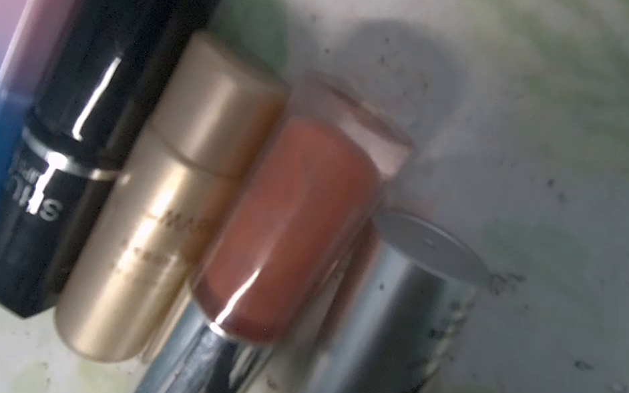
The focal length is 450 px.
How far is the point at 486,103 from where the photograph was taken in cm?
8.2

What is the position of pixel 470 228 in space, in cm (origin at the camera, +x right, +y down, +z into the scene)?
(3.1, 0.6, 8.8)

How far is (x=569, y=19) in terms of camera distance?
75 mm

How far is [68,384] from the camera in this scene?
0.401 ft

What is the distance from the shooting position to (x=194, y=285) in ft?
0.284

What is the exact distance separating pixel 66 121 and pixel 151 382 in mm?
49

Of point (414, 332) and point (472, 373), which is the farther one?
point (472, 373)

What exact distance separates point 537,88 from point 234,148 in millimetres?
55

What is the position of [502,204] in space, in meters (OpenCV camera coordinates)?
(0.037, 0.001, 0.086)

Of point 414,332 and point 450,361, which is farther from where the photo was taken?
point 450,361

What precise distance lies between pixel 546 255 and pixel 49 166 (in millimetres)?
94

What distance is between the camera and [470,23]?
79 mm

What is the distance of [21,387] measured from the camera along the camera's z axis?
4.98 inches

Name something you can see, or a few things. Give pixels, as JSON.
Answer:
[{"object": "silver lipstick", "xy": [379, 347]}]

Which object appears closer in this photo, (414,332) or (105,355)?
(414,332)

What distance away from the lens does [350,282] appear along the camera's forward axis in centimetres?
7.8

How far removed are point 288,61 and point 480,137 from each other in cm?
3.9

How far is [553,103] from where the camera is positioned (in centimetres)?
7.9
